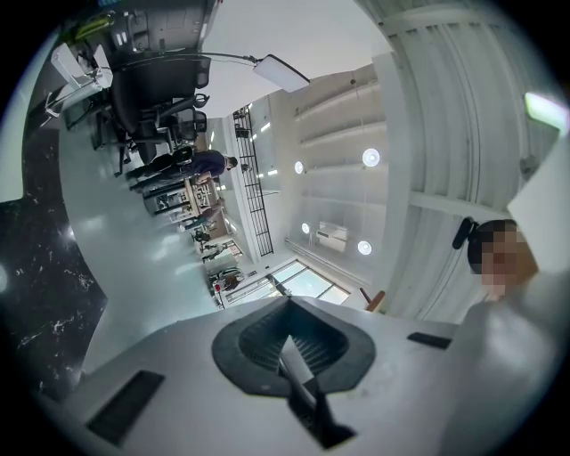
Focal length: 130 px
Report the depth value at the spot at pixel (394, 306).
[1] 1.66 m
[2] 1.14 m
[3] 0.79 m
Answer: 1
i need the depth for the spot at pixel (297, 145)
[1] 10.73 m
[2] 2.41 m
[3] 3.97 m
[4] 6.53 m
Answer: 4
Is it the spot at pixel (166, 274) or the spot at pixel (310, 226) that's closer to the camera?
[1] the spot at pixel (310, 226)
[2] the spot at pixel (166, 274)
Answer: 2
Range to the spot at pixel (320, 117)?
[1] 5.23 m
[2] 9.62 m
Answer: 1
